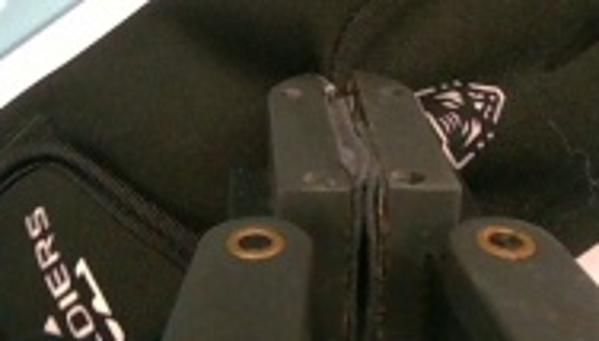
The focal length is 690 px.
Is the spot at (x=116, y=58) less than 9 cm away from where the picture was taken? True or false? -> False.
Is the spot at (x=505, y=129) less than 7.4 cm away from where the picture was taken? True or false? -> False.
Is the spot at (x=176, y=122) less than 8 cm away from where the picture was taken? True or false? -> False.
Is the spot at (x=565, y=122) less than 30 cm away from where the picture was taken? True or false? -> True.
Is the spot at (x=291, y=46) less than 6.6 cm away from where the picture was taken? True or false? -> False.
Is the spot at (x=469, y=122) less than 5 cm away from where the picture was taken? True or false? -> False.
